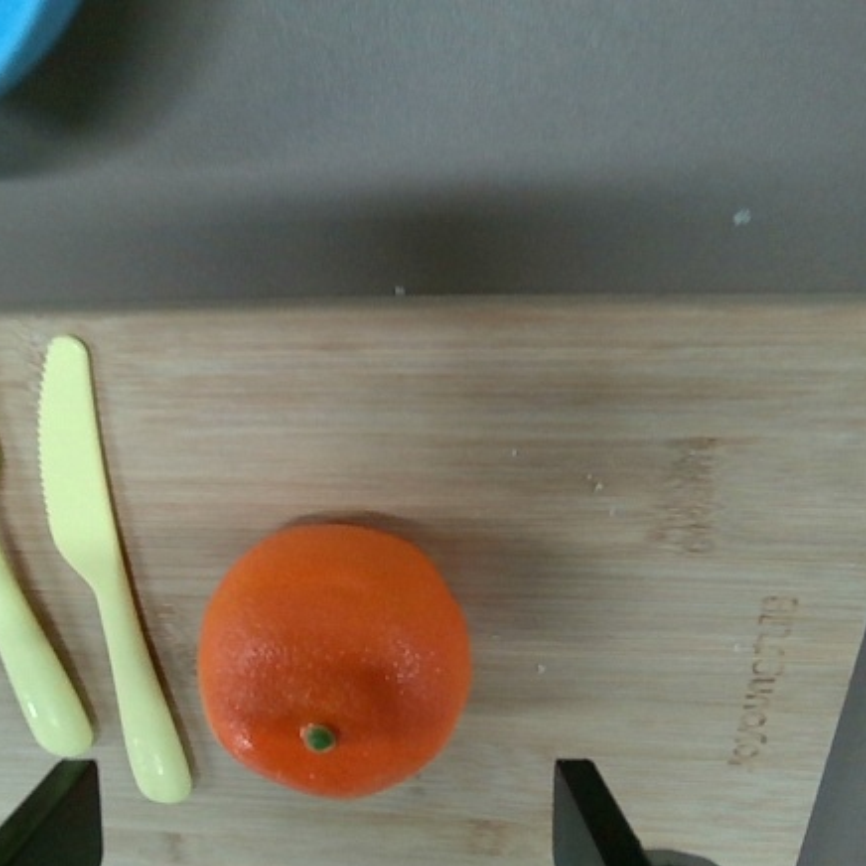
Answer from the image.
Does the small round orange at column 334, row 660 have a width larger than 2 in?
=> yes
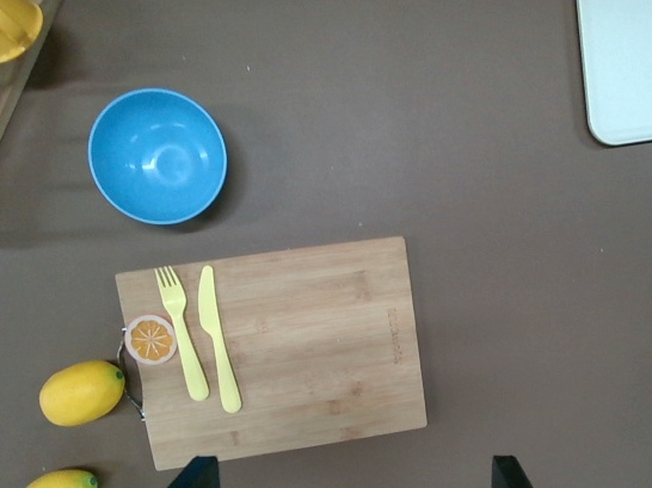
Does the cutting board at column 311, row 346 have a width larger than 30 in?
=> no
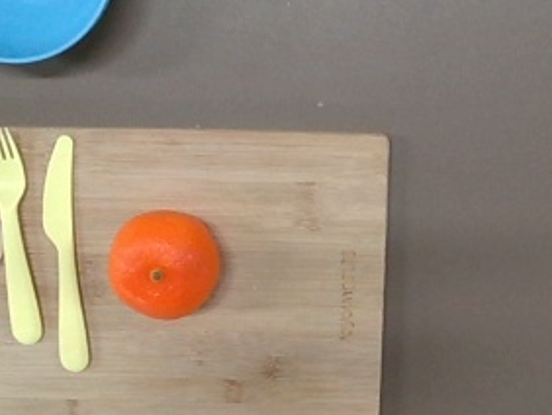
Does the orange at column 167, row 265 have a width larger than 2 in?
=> yes
